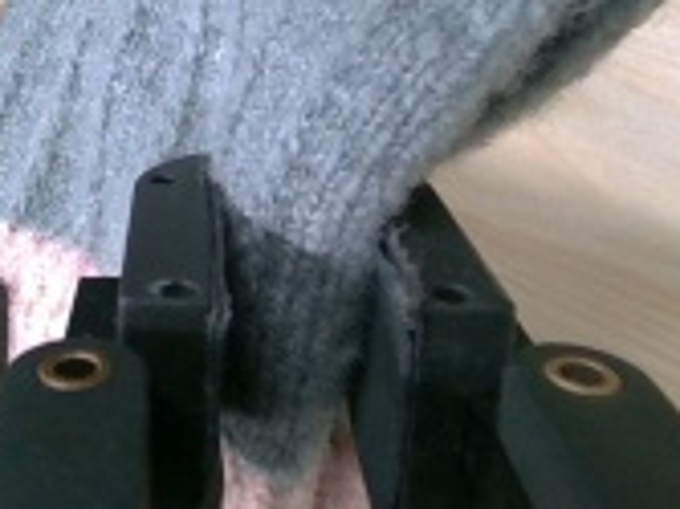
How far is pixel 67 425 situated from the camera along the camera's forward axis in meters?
0.060

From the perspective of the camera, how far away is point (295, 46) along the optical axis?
0.095 meters

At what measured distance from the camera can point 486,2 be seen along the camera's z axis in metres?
0.086

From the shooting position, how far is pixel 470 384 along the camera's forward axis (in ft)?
0.258

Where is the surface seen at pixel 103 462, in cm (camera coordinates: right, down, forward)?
(-1.5, 1.3, 5.7)

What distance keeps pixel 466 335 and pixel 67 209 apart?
0.063 meters

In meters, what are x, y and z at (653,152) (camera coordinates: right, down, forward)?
(0.072, -0.025, 0.222)

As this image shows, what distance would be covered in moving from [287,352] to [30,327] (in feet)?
0.151

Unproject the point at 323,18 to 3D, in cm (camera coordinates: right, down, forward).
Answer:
(-0.2, -2.5, 9.4)

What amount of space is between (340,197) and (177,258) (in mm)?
20

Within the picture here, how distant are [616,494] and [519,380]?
0.014 meters

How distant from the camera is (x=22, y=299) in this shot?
0.392ft

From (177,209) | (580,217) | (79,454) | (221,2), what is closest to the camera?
(79,454)

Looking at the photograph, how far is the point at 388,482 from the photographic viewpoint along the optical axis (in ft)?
0.273

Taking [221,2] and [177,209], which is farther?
[221,2]

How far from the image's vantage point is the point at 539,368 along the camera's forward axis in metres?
0.074

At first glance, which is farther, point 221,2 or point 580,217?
point 580,217

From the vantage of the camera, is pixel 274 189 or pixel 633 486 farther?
pixel 274 189

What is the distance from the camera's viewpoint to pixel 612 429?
67mm

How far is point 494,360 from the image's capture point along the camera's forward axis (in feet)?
0.257

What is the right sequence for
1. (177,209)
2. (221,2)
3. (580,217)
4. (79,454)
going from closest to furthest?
(79,454) < (177,209) < (221,2) < (580,217)

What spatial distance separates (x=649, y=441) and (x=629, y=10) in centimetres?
4.3
